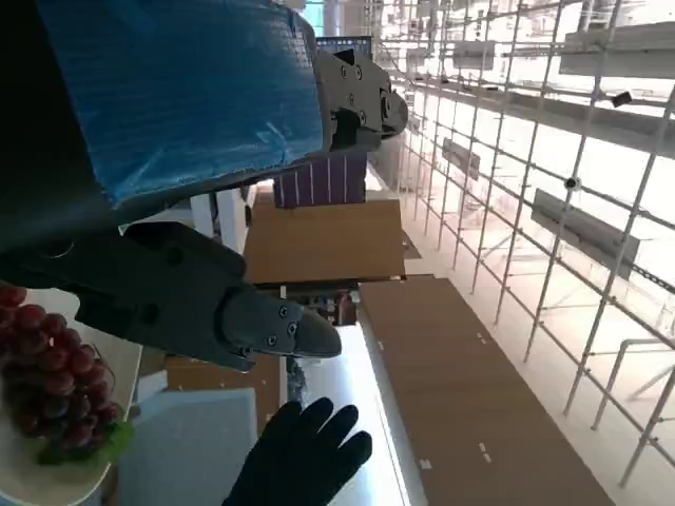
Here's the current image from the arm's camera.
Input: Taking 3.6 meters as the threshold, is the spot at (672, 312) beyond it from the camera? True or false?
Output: False
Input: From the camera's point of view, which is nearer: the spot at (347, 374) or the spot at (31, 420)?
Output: spot at (31, 420)
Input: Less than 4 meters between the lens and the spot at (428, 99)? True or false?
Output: False
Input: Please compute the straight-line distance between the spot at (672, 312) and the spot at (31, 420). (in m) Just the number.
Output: 3.15
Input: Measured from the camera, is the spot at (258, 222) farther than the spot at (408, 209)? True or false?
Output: False
